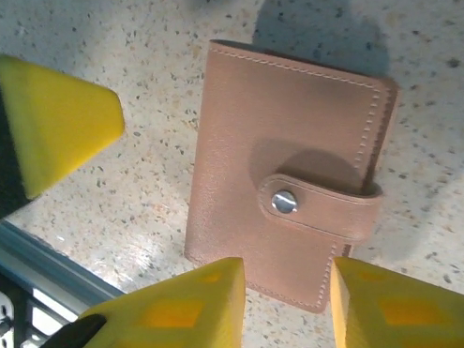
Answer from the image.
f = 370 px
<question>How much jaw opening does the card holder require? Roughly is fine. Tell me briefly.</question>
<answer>The estimated width of the card holder is 8 centimetres.</answer>
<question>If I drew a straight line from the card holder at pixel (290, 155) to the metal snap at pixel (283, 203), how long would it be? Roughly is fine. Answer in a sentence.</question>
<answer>The distance separating the card holder and the metal snap is roughly 2 centimetres.</answer>
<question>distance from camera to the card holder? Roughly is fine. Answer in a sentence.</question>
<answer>Looking through the camera, the card holder is about 14 centimetres away.</answer>
